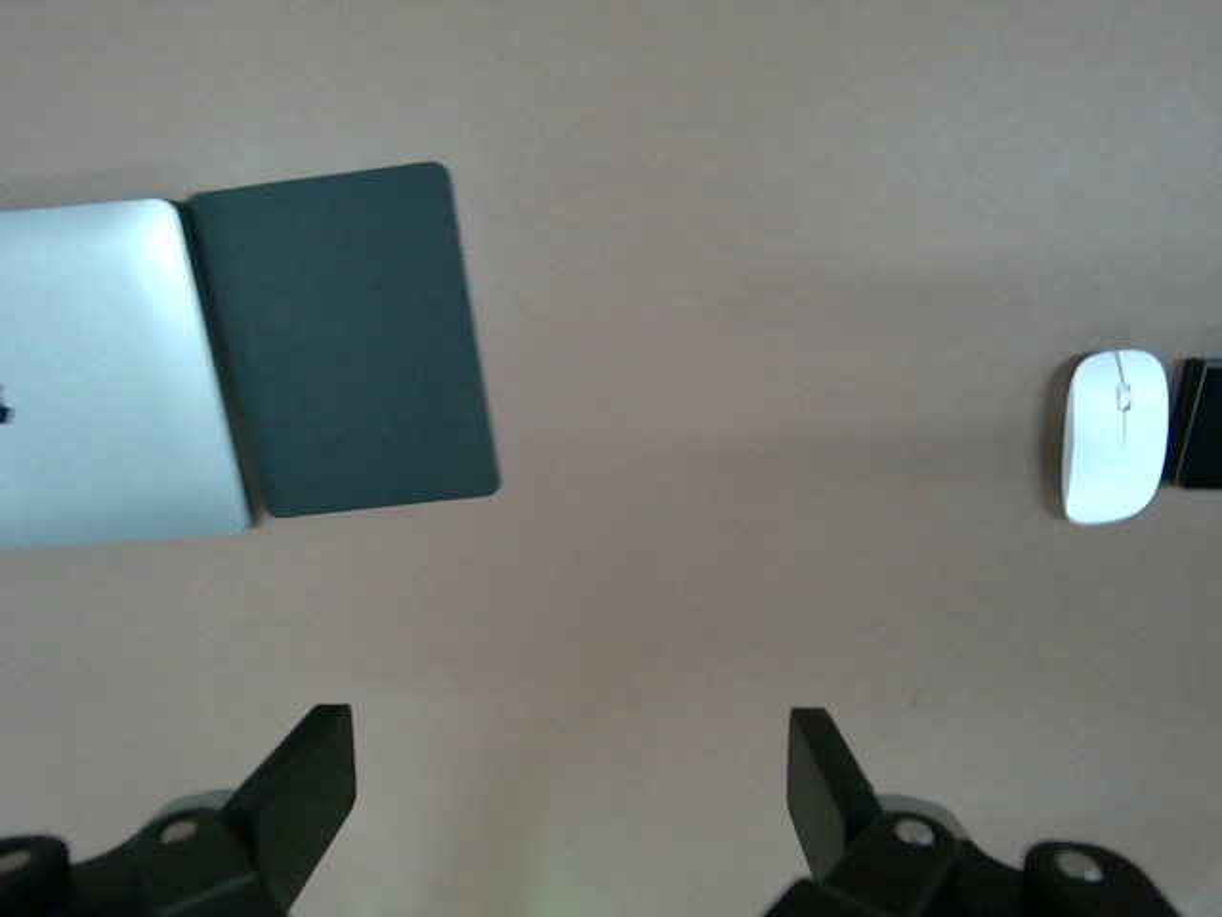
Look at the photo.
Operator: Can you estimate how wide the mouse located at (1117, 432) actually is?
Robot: Approx. 0.06 metres.
